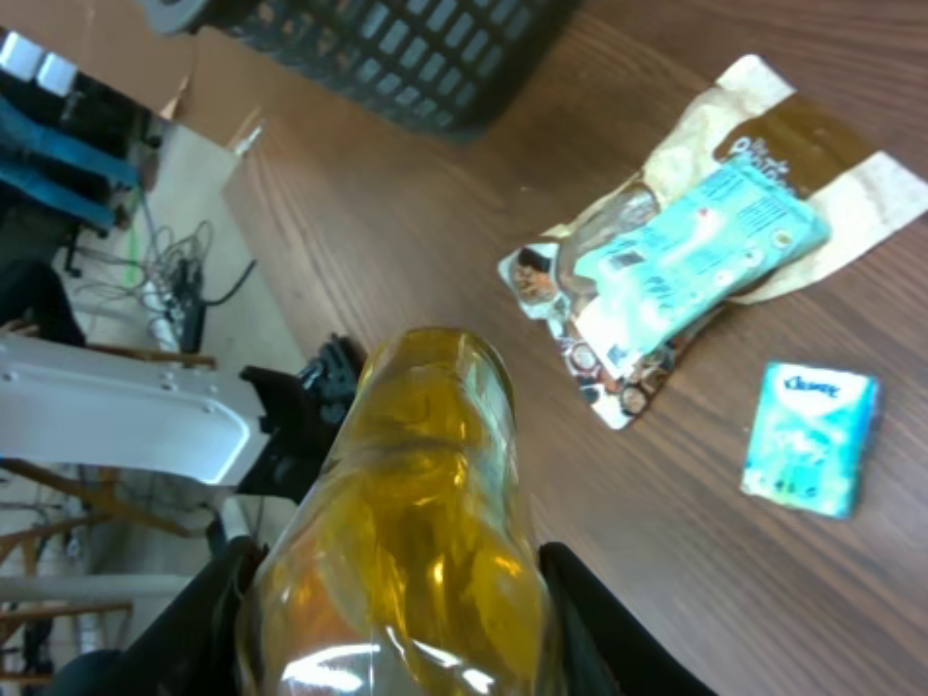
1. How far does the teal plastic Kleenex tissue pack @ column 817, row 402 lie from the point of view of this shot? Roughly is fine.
33 cm.
